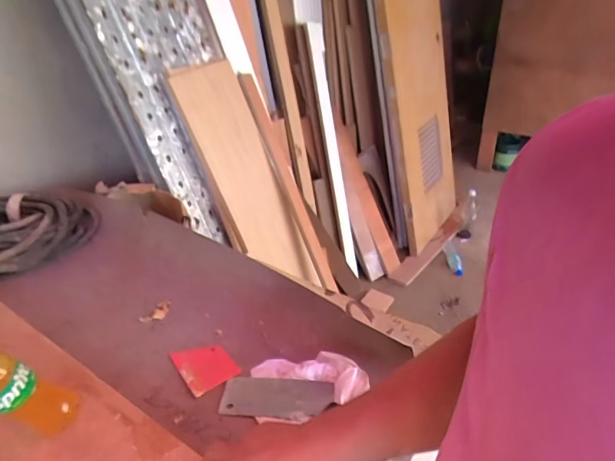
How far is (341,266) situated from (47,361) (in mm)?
1457

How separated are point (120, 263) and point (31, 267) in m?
0.17

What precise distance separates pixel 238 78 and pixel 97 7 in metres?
0.43

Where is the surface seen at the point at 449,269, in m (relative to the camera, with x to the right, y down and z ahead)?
(0.720, 0.196, 2.180)

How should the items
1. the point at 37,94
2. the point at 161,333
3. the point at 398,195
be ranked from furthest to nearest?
the point at 398,195 → the point at 37,94 → the point at 161,333

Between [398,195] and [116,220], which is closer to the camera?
[116,220]

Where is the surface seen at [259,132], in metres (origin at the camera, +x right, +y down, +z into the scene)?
(-0.162, -0.331, 1.459)

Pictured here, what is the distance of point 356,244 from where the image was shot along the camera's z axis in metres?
2.05

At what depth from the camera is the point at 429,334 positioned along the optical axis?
0.66 meters

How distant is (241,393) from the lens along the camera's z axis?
621 mm

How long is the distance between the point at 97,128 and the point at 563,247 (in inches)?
52.67

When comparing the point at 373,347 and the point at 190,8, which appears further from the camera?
the point at 190,8

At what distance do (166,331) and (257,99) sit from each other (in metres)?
0.95

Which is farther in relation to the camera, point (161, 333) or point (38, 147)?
point (38, 147)

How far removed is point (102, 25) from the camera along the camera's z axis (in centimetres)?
101.0

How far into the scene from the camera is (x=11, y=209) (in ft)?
3.48

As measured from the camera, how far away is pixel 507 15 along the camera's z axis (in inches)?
81.39

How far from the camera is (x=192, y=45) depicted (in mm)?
1210

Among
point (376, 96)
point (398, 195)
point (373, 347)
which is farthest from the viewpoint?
point (398, 195)

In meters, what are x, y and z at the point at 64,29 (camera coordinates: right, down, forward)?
(-0.603, -0.499, 1.067)

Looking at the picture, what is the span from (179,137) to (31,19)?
43.5 cm

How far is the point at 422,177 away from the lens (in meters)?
2.15

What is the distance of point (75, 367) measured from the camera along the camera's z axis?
2.049 feet
